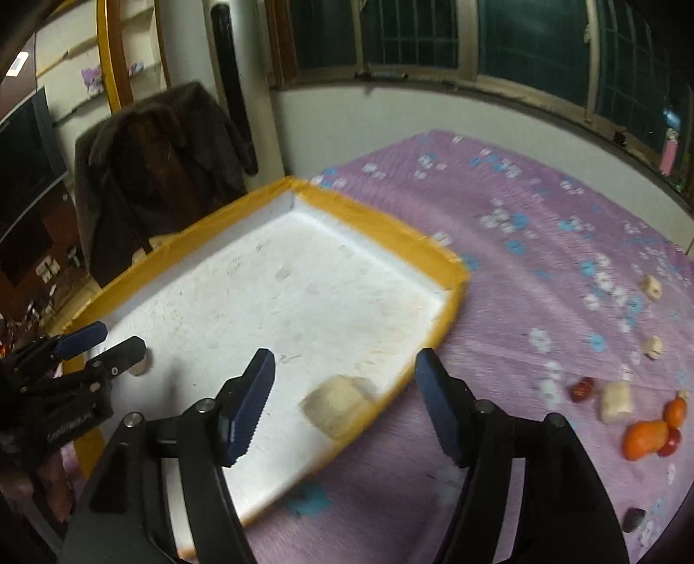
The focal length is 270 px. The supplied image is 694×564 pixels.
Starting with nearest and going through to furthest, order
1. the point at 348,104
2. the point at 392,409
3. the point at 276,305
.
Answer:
the point at 392,409
the point at 276,305
the point at 348,104

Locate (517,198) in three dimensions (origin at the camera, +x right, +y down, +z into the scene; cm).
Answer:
(25.1, -12.6, 31.1)

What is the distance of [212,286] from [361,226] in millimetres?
148

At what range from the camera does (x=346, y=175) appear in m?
0.354

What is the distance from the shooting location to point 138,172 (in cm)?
58.7

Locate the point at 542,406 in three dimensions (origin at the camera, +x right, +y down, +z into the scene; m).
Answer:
(0.139, 0.084, 0.134)

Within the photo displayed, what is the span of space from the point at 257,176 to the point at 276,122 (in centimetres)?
47.7

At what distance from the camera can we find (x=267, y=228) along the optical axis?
0.905 ft

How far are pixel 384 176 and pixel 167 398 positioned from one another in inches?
14.48

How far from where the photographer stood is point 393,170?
380mm

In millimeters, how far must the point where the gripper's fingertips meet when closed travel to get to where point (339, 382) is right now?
19

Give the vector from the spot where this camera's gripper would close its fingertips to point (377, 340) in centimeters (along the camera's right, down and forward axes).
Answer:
(2.3, 0.2, 5.6)

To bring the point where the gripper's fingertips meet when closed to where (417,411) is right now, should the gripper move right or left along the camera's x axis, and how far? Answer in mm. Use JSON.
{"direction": "right", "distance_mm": 44}

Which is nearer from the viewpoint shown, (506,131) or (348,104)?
(506,131)

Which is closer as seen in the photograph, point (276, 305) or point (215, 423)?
point (215, 423)

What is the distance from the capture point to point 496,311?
0.195m

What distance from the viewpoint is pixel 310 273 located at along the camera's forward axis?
0.755 ft

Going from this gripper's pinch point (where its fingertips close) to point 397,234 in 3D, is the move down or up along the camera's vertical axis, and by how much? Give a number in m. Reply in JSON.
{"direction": "up", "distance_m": 0.080}

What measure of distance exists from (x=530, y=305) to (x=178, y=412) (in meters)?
0.294

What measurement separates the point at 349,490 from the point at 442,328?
0.358ft

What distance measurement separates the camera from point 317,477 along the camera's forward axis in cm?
12.5

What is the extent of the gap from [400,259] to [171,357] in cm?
20.6

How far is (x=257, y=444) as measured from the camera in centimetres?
13.7

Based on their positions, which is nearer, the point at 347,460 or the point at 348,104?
the point at 347,460

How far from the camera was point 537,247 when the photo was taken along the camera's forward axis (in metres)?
0.244

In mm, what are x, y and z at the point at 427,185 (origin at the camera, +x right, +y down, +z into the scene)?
(121, -145, 352)

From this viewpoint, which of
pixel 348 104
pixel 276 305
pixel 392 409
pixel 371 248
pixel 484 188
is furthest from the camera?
pixel 348 104
